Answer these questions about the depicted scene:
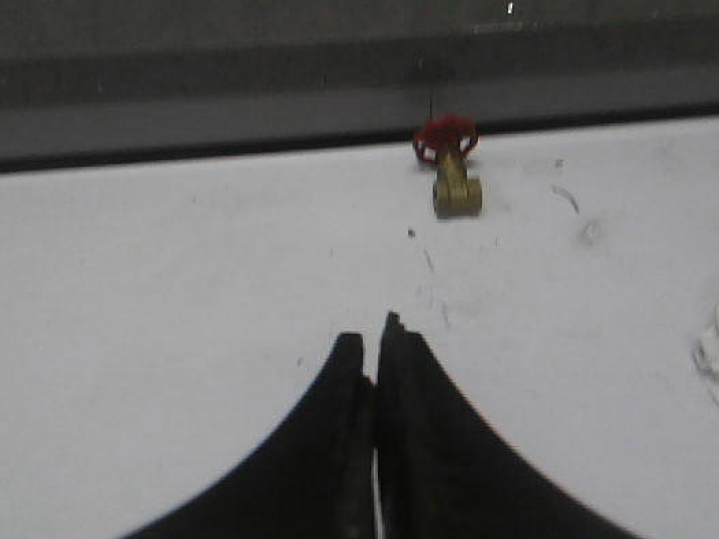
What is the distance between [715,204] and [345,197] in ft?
0.915

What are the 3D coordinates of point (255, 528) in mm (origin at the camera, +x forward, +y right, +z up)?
(65, -10, -24)

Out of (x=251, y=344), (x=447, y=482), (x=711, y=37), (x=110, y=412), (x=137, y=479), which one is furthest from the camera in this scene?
(x=711, y=37)

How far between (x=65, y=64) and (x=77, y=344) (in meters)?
0.213

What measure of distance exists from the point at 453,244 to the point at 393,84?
14.7cm

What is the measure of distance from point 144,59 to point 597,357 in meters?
0.379

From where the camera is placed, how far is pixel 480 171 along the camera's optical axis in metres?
0.538

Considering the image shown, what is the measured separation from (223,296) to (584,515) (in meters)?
0.397

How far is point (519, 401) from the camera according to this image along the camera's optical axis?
1.246 feet

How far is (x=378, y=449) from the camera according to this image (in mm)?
110

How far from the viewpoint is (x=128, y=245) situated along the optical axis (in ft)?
1.603

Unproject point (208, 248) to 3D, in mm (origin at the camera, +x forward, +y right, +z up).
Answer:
(485, -108, 15)

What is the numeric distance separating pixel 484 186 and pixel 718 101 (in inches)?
9.21

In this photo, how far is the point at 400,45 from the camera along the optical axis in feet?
1.659

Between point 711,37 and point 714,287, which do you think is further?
point 711,37

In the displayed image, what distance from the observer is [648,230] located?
1.570ft

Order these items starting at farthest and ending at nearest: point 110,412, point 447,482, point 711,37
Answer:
point 711,37
point 110,412
point 447,482

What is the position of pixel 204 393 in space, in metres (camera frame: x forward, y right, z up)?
(0.394, -0.088, -0.070)

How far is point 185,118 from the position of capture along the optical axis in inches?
21.24

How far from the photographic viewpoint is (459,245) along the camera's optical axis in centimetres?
47.6

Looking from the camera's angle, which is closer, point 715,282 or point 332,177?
point 715,282

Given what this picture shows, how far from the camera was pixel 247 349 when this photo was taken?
1.364 ft

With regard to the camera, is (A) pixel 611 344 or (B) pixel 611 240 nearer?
(A) pixel 611 344
